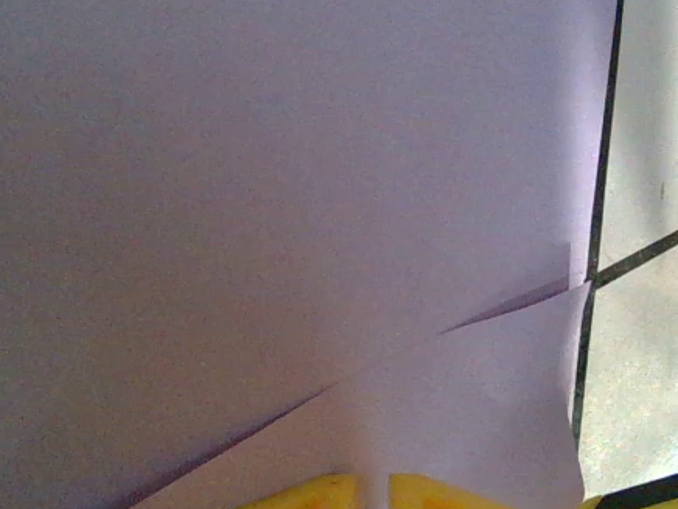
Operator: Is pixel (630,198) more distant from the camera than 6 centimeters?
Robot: yep
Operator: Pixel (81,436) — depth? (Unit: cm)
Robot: ~6.4 centimeters
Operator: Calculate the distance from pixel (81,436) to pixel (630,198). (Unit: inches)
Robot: ~4.2 inches
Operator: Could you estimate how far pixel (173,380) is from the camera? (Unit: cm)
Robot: ~6.9 centimeters
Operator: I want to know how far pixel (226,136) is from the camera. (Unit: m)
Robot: ~0.065 meters
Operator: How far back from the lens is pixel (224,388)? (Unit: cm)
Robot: ~7.4 centimeters
